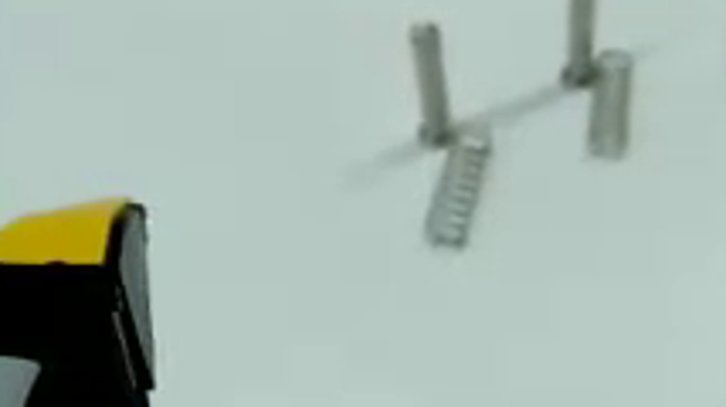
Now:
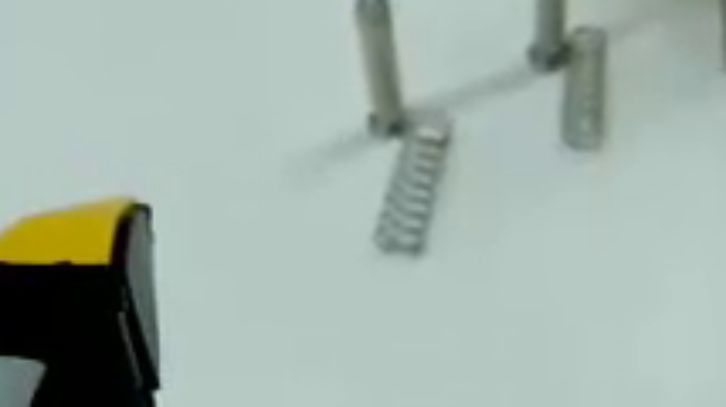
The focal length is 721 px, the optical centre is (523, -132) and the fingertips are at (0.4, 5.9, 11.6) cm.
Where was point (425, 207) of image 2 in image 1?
[468, 210]
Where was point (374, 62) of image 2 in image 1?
[425, 81]
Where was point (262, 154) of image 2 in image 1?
[321, 163]
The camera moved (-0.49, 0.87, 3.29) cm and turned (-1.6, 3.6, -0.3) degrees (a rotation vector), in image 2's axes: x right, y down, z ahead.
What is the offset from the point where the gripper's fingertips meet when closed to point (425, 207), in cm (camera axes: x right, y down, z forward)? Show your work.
Same point in image 1: (468, 210)
Lens distortion: large, but it has little effect on this depth
Without the rotation = (468, 210) rotated by (1.6, -3.6, 0.3) degrees = (421, 187)
Disparity in y = 187 - 207 = -20 px
Pixels from centre = 187 - (-132) = 319 px
Depth = (focal length * move down - pixels from centre * move ahead) / disparity = (721 * 0.87 - 319 * 3.29) / (-20) = (627.27 - 1049.51) / (-20) = -422.24 / (-20) = 21.1 cm
Right of the camera ~ -3.1 cm
Down from the camera ~ 10.9 cm
From the fingertips = (right, down, depth) - fingertips = (-3.1, 10.9, 21.1) - (0.4, 5.9, 11.6) = (-3.5, 5.0, 9.5) cm
Between the fingers? no
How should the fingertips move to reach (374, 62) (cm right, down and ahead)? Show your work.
Same point in image 1: (425, 81)
Lens distortion: small
Without the rotation = (425, 81) rotated by (1.6, -3.6, 0.3) degrees = (378, 61)
Disparity in x = 378 - 374 = 4 px, too small to triangulate
Depth by eye ~ 22.7 cm
Right of the camera ~ -4.9 cm
Down from the camera ~ 6.4 cm
From the fingertips = (right, down, depth) - fingertips = (-4.9, 6.4, 22.7) - (0.4, 5.9, 11.6) = (-5.3, 0.5, 11.1) cm
Between the fingers? no
